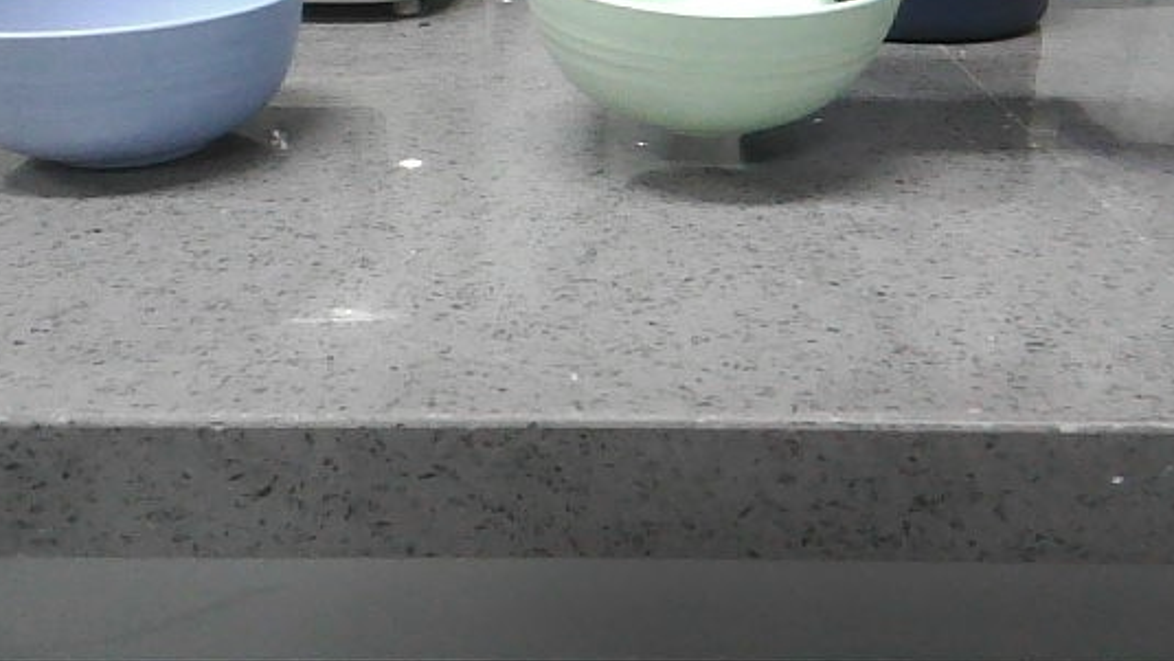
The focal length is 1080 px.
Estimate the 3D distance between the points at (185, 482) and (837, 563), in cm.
16.4
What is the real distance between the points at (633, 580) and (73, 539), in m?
0.137
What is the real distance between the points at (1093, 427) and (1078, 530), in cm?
2.8
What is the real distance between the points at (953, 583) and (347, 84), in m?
0.422
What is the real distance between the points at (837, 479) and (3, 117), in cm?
27.8
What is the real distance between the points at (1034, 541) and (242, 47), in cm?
28.4
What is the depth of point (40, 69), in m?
0.329
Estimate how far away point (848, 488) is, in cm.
25.0
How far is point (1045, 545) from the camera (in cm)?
25.5
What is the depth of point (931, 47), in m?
0.537
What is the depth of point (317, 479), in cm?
24.9
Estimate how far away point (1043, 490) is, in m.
0.249
